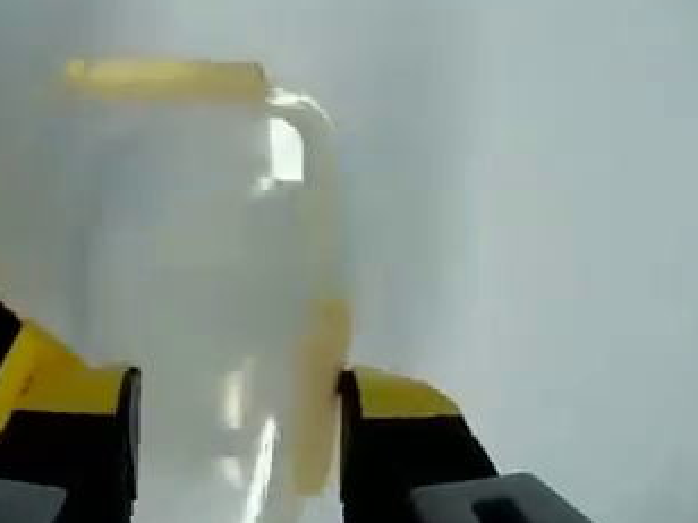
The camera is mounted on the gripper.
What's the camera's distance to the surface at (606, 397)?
Approximately 9.0 inches.
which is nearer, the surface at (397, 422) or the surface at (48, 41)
The surface at (397, 422).
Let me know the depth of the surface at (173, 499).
Approximately 8.1 inches.
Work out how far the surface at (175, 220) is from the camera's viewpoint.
Approximately 7.6 inches.
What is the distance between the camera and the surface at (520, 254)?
Approximately 8.4 inches.
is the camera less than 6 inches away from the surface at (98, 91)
No.
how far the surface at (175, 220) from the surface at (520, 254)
Approximately 6.1 inches.
